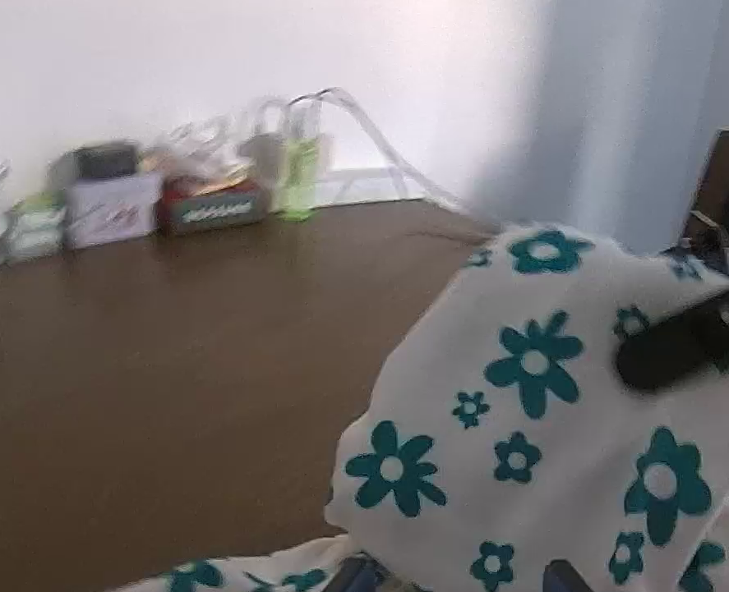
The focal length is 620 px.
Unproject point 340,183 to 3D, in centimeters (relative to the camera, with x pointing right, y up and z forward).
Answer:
(-3.2, 14.1, 75.3)

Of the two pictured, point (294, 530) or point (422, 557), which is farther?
point (294, 530)

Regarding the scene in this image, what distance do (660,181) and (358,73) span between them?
0.741 meters

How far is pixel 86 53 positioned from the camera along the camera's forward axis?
0.594 metres

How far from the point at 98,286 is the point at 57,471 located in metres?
0.253

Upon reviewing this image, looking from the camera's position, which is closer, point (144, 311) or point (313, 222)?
point (144, 311)

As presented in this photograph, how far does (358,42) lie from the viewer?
0.755m

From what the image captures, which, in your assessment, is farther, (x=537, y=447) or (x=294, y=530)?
(x=294, y=530)

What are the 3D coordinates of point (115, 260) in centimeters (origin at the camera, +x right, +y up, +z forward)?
(-24.2, 4.3, 55.9)

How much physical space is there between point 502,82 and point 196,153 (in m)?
0.491

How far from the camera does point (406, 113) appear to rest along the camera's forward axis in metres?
0.832

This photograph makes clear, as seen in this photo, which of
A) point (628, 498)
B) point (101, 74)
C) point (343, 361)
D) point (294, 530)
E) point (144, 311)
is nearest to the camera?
point (628, 498)

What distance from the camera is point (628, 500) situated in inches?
6.34

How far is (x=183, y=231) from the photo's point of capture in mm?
627

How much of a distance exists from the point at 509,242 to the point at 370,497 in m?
0.100

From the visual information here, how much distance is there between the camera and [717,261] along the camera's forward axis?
561 millimetres

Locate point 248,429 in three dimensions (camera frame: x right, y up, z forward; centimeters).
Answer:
(-6.3, -6.9, 31.9)

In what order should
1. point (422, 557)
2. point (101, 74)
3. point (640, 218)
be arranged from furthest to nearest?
point (640, 218) → point (101, 74) → point (422, 557)

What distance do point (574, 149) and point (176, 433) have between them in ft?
2.975

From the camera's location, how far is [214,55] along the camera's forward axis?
2.213ft

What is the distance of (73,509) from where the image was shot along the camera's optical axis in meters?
0.252

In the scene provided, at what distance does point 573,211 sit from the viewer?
1.072m

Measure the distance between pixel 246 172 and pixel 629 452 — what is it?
0.603m
